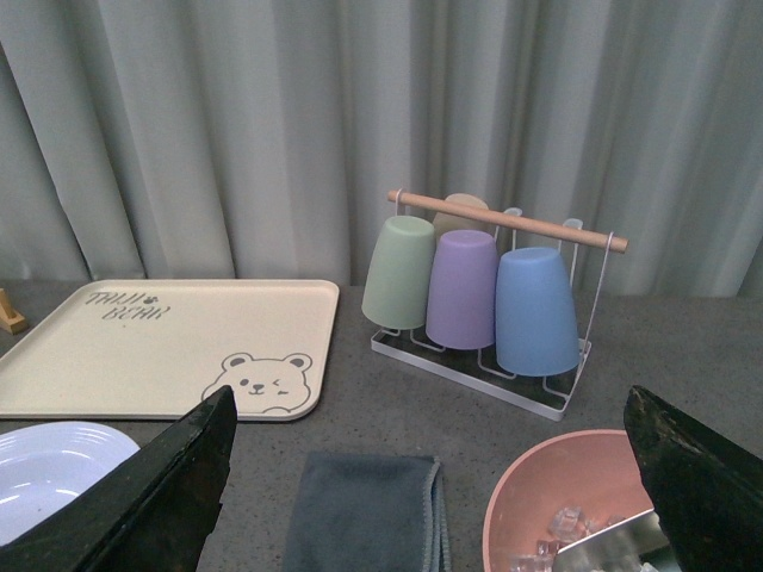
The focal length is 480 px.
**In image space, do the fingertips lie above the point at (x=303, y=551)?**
Yes.

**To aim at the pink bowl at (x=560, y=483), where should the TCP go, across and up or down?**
Move 12.0 centimetres to the right and 21.8 centimetres down to align with the pink bowl at (x=560, y=483).

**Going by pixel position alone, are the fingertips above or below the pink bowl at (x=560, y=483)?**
The fingertips appear above the pink bowl at (x=560, y=483) in the shot.

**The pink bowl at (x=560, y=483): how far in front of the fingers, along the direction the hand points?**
14.9 centimetres more.

